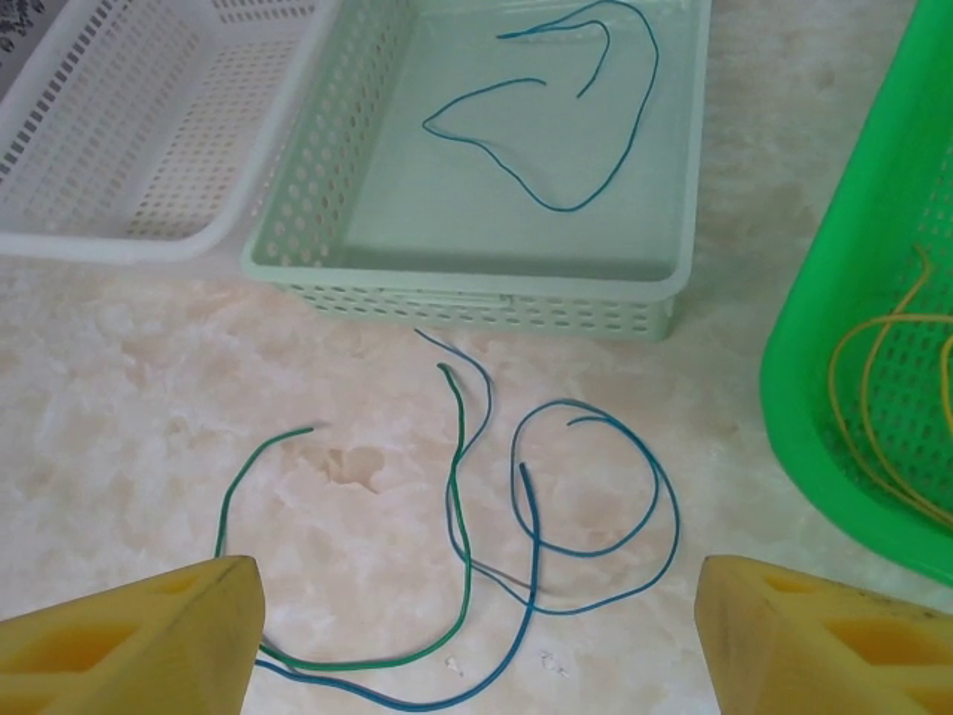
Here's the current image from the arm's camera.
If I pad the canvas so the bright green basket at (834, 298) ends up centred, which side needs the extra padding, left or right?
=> right
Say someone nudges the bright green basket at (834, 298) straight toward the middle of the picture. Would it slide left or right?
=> left
